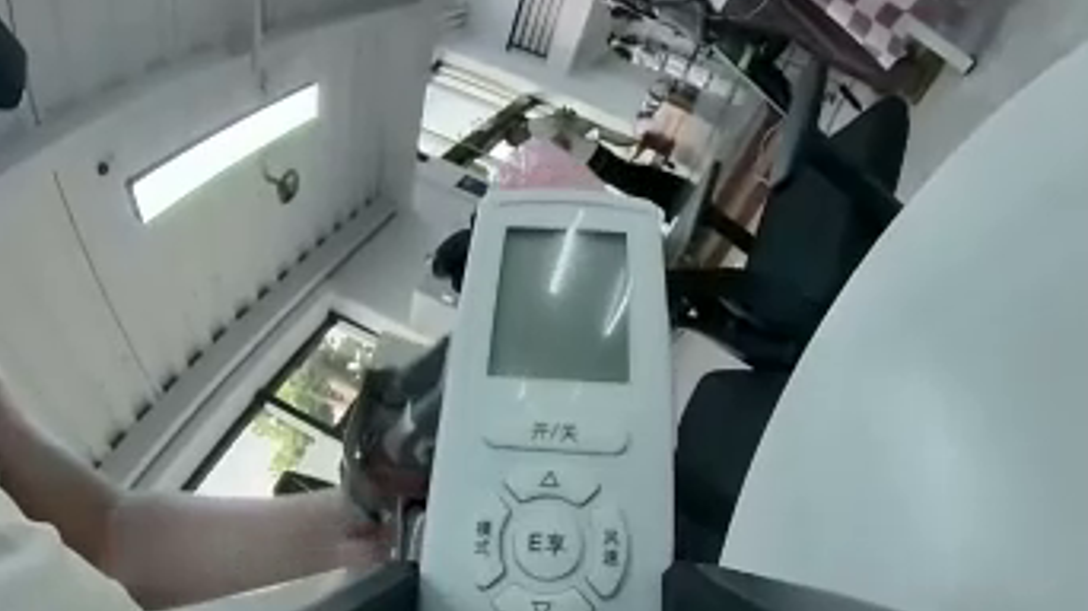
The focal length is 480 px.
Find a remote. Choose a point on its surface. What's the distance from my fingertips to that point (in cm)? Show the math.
Where the fingertips would meet: at (517, 556), depth ≈ 10.7 cm
Remote: at (551, 488), depth ≈ 9.8 cm
Ahead = object depth - fingertip depth = 9.8 - 10.7 = -0.9 cm
Right of the fingertips ≈ 0.8 cm
Down from the fingertips ≈ -2.0 cm
Distance = sqrt(ahead^2 + right^2 + down^2) = sqrt((-0.9)^2 + 0.8^2 + (-2.0)^2) = 2.3 cm
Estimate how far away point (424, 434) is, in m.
0.20
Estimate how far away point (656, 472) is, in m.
0.10
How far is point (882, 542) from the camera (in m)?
0.21
